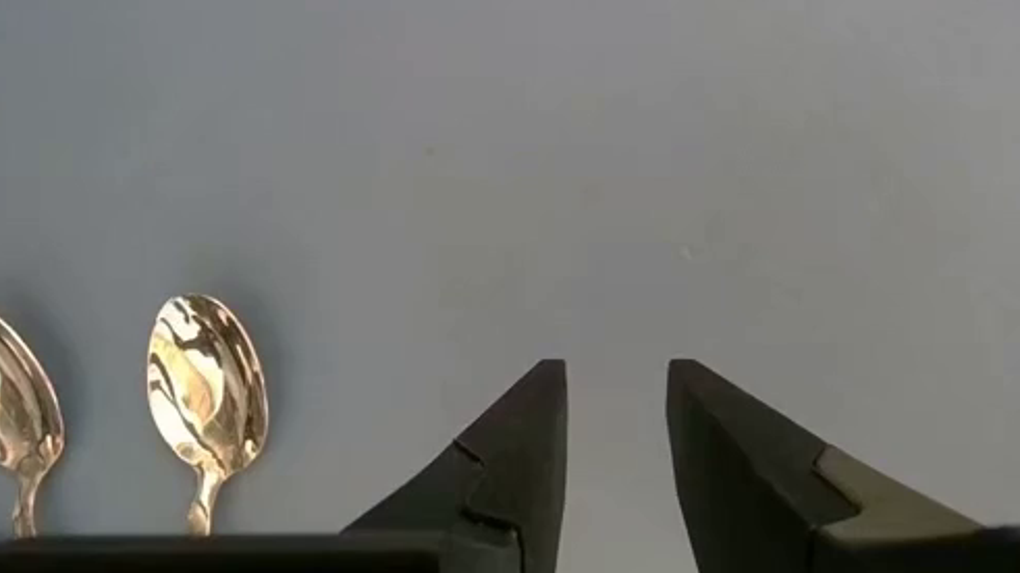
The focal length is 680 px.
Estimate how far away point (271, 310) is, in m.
0.204
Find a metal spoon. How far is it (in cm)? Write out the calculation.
Pixel: (204, 368)
Edge pixels: (159, 425), (265, 393)
Size in pixels = sqrt((265 - 159)**2 + (425 - 393)**2) = 111 px
Real size ~ 3.2 cm
Depth = focal length * real size / size in pixels = 680 * 3.2 / 111 = 19.6 cm
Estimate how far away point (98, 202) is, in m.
0.211
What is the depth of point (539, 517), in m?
0.069
